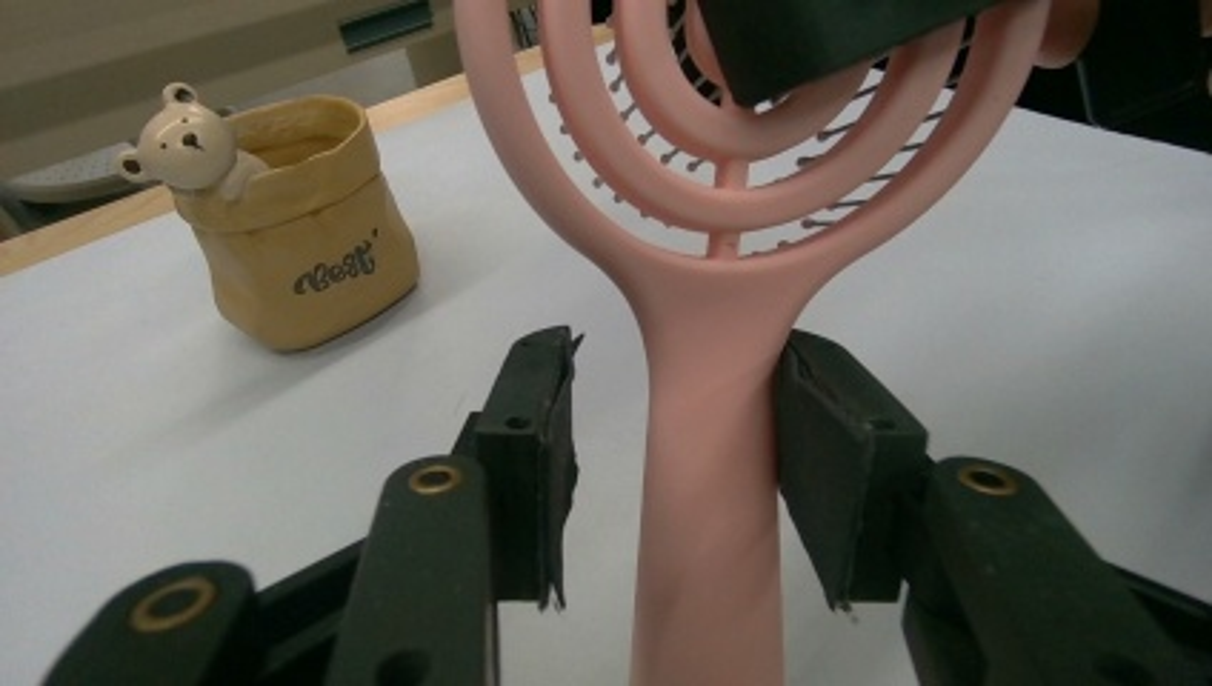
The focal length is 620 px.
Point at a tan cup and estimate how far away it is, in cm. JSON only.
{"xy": [310, 250], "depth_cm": 23.6}
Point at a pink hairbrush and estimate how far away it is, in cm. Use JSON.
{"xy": [718, 301], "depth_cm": 8.4}
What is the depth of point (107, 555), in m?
0.20
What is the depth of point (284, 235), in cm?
22.9
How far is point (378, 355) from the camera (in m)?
0.26
